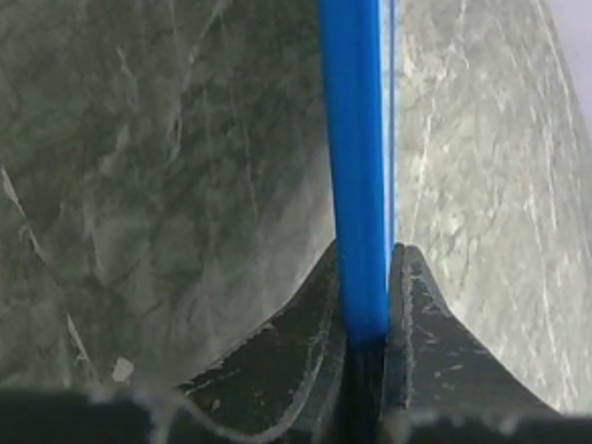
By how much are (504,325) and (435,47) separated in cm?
16.5

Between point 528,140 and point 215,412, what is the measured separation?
512 millimetres

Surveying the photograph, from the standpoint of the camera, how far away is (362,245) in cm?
9.3

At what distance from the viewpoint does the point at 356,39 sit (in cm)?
7.6

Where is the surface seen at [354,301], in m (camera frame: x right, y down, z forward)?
(0.007, 0.010, 0.098)

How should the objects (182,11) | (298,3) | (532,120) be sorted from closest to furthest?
(182,11) → (298,3) → (532,120)

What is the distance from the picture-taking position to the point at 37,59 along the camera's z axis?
21.8cm

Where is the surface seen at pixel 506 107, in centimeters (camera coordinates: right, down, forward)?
(14.4, -7.8, 52.6)

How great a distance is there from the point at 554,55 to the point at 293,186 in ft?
1.487

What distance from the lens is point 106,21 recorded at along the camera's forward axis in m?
0.240

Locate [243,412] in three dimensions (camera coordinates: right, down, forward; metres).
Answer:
(-0.005, 0.017, 0.075)

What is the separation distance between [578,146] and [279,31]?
440mm

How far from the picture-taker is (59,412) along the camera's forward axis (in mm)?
37

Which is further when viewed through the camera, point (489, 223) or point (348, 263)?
point (489, 223)

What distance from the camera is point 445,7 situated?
0.470 m

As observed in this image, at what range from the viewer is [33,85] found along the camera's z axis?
215mm

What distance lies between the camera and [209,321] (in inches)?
9.91

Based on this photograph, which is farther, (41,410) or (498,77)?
(498,77)

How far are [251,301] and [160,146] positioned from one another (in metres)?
0.060

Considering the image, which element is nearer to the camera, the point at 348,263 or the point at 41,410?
the point at 41,410

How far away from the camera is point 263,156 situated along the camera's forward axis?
29.1 cm

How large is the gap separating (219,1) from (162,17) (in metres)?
0.034

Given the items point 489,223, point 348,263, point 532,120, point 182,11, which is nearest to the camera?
point 348,263
